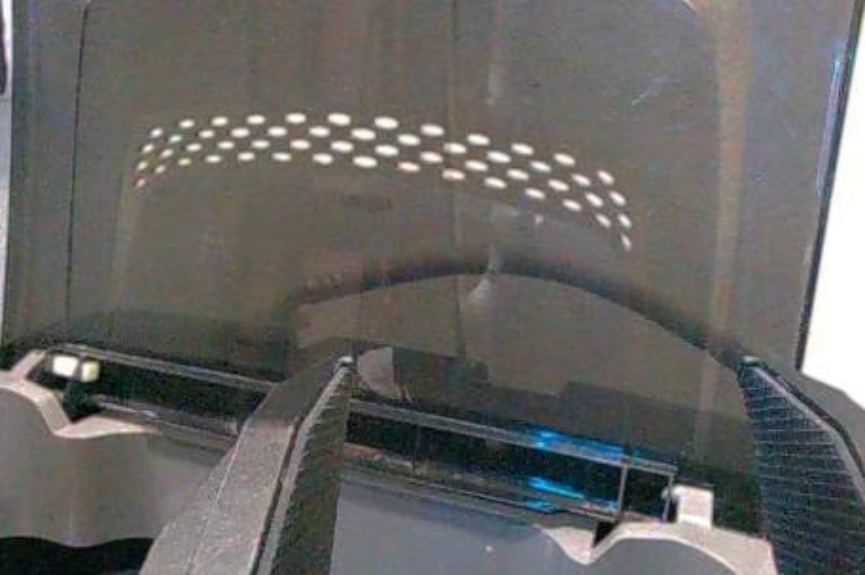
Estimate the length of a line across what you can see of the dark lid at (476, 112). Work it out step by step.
True span ≈ 41.6 cm
Edge pixels: (15, 33), (830, 174)
Span in the image = √((830 - 15)² + (174 - 33)²) = 827 px
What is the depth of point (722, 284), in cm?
33.0
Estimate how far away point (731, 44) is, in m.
0.313
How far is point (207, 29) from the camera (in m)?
0.382
